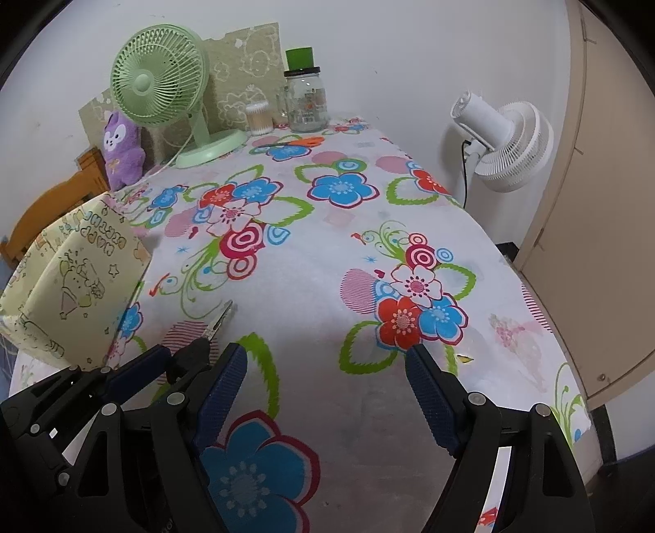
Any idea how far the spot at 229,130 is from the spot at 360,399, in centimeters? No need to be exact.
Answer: 61
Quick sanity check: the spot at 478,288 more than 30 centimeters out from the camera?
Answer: No
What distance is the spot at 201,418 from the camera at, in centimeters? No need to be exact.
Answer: 7
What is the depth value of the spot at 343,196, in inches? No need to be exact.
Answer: 11
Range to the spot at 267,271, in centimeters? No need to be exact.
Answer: 20
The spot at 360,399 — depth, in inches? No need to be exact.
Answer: 5
